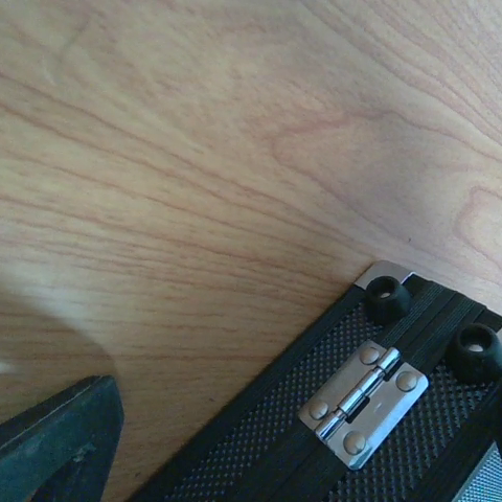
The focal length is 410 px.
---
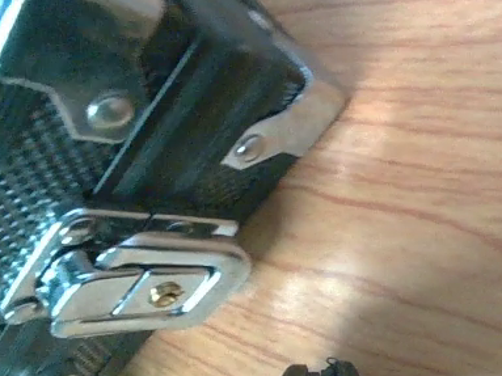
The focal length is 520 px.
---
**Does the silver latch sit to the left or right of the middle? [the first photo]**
right

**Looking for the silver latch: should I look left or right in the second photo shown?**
left

